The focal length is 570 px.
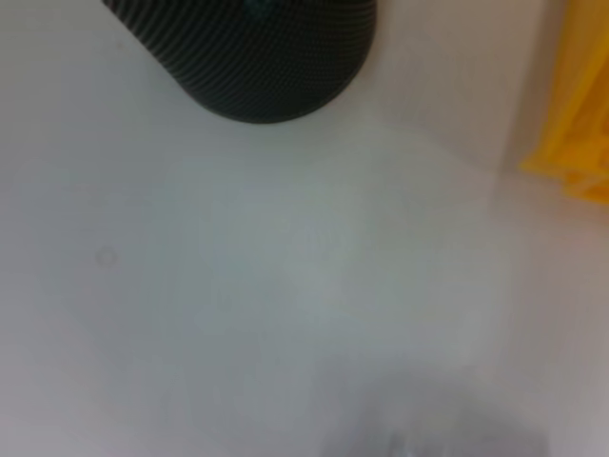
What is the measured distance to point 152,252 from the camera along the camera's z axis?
0.667 feet

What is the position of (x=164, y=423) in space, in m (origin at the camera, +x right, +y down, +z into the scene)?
(-0.050, 0.066, 0.198)

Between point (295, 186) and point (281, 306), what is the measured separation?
0.138ft

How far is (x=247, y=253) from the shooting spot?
20.1 cm

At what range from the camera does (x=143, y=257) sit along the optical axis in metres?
0.20

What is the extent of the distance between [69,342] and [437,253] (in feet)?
0.43

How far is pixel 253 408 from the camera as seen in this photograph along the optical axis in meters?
0.20

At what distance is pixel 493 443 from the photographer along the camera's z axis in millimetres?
188

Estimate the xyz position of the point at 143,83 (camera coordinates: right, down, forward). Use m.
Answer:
(-0.060, -0.053, 0.209)

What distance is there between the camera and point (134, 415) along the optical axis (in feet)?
0.65

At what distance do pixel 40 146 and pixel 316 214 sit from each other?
0.337 feet

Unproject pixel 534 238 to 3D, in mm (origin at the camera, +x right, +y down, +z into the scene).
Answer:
(74, 3, 193)

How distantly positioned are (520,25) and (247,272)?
5.00 inches

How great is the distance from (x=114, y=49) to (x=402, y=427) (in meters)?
0.17

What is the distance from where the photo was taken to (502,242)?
0.19 metres

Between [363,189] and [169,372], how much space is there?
9.2 cm

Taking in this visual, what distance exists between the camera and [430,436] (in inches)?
7.47

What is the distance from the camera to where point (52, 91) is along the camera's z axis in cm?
21.1
